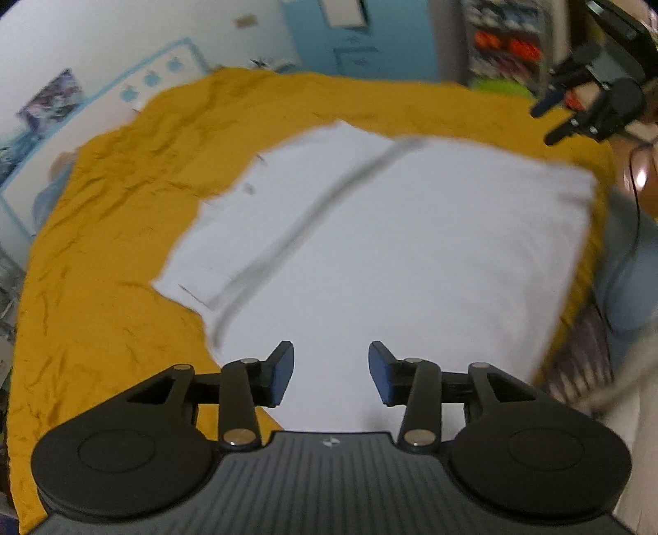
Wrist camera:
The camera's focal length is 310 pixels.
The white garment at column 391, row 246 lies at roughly 32.4 cm from the camera.
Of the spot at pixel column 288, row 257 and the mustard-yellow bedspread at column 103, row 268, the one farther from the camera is the mustard-yellow bedspread at column 103, row 268.
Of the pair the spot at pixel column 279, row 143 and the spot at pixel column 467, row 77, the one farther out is the spot at pixel column 467, row 77.
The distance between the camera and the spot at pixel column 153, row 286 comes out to 44.8 cm.
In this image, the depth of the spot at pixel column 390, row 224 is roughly 34.9 cm.
